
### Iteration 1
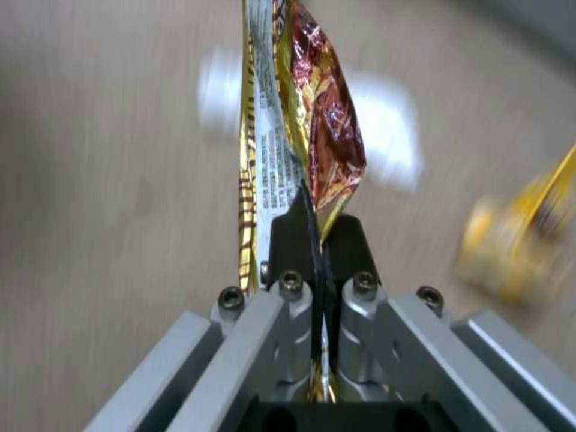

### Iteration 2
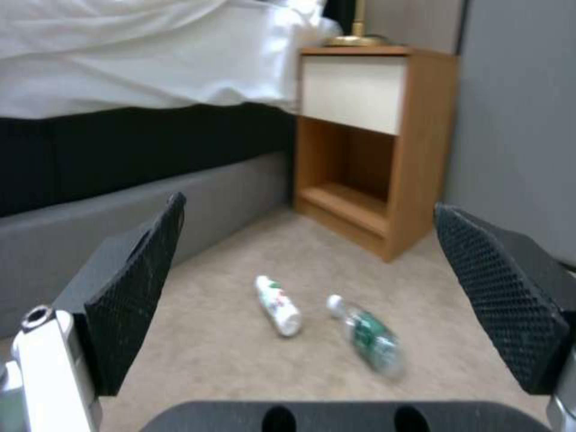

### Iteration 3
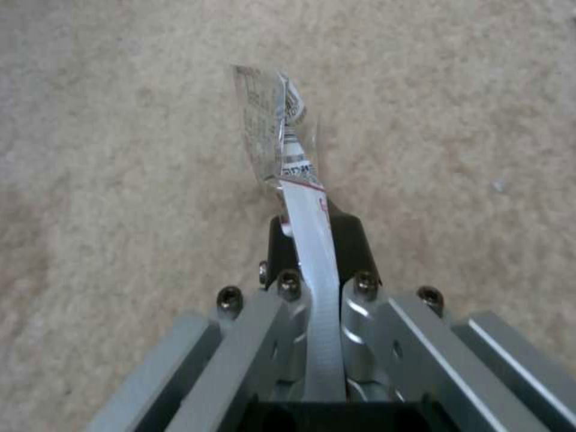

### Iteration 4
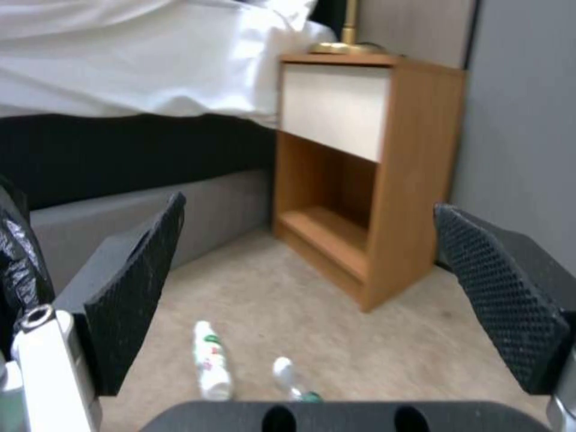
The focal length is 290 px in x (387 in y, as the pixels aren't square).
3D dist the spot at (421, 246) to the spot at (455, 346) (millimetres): 229
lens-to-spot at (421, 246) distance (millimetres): 800
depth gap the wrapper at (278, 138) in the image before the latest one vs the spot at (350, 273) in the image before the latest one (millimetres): 28
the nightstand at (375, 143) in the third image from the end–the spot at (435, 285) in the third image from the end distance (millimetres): 508
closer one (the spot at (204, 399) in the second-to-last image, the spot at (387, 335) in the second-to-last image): spot at (204, 399) in the second-to-last image
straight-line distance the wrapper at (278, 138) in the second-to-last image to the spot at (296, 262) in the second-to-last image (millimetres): 47
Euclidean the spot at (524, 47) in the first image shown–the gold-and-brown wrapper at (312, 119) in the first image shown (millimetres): 724
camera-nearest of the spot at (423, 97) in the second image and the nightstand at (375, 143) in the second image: spot at (423, 97) in the second image
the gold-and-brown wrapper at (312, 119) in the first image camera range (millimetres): 125
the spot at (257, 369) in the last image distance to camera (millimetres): 547
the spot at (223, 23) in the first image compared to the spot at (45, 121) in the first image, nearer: spot at (45, 121) in the first image
